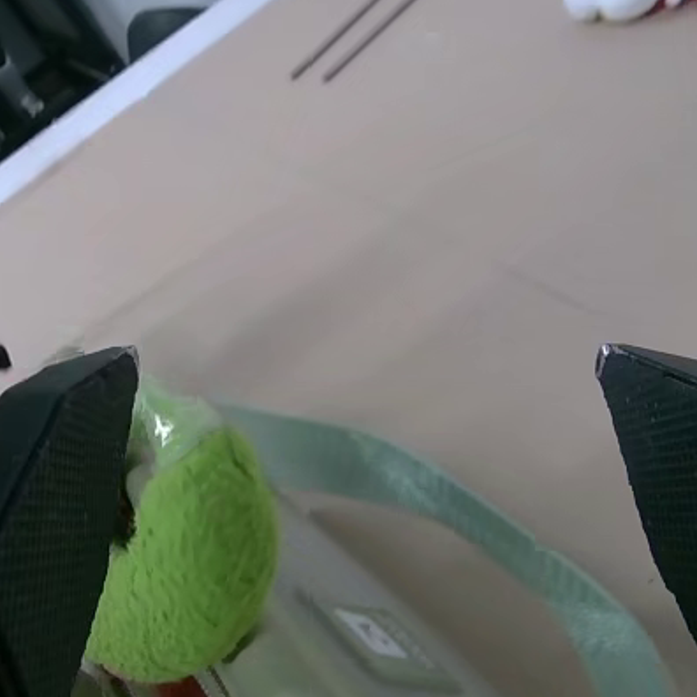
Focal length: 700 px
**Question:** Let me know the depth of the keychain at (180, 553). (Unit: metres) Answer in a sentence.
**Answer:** The keychain at (180, 553) is at a depth of 0.104 metres.

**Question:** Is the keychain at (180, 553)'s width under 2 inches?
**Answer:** yes

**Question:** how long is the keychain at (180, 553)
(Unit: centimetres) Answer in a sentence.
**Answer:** The longest side of the keychain at (180, 553) is approximately 4.3 centimetres.

